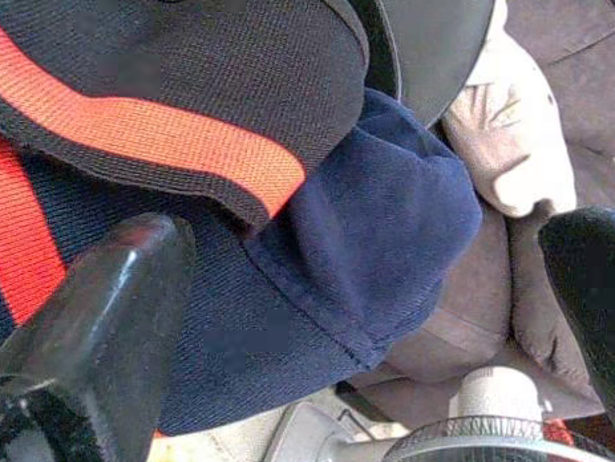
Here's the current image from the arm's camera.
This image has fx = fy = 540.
Operator: What depth does the camera see pixel 578,262 at?
Options: 39 cm | 24 cm | 9 cm | 15 cm
Robot: 9 cm
Operator: the depth at pixel 589,165?
Options: 73 cm | 104 cm
Robot: 104 cm
Operator: I want to know how far pixel 350,397 is from pixel 578,262.
Options: 52 cm | 102 cm | 26 cm
Robot: 102 cm
Operator: Report the depth value at pixel 314,373.
Options: 28 cm | 58 cm | 121 cm | 13 cm
Robot: 13 cm
Operator: Depth to pixel 35,214, please.
Options: 18 cm | 51 cm | 11 cm | 30 cm
Robot: 11 cm
Operator: checking depth order, pixel 350,397 or pixel 172,9 nearer the camera?
Options: pixel 172,9 | pixel 350,397
Robot: pixel 172,9
Operator: Estimate the camera's range to pixel 81,223.
Options: 7 cm | 5 cm | 11 cm | 3 cm
Robot: 11 cm
Operator: How far apart, point to point, are pixel 314,373 and pixel 35,214?
Options: 4 cm | 2 cm | 7 cm
Robot: 7 cm
